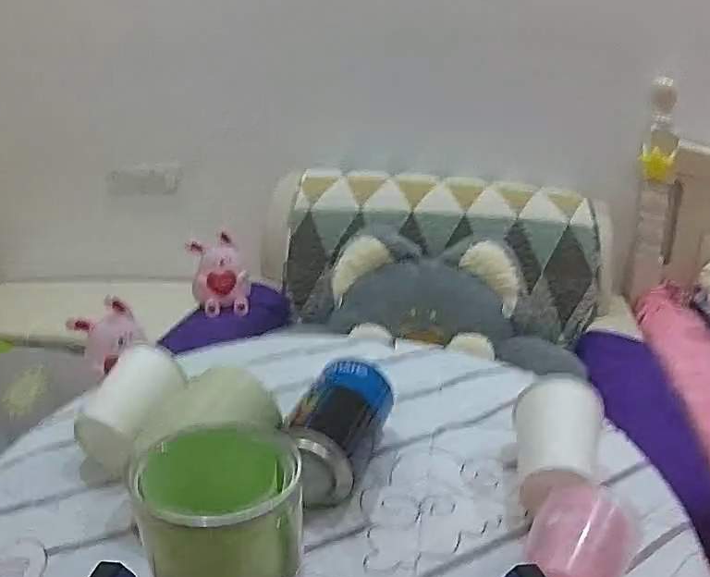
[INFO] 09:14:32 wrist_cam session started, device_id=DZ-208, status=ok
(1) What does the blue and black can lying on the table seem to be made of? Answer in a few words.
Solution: Thin metal
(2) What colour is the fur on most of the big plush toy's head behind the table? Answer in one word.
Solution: Grey
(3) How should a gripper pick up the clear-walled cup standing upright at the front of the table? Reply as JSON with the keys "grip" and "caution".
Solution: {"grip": "close gently around the sides and lift straight up", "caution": "avoid squeezing hard or knocking the cups next to it"}
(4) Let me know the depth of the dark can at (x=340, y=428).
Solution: 36.3 cm
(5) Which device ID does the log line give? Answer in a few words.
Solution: DZ-208
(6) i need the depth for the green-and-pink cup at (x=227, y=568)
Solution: 18.0 cm
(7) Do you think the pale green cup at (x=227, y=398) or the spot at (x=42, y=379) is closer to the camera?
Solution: the pale green cup at (x=227, y=398)
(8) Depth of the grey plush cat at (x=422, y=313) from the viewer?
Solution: 101.7 cm
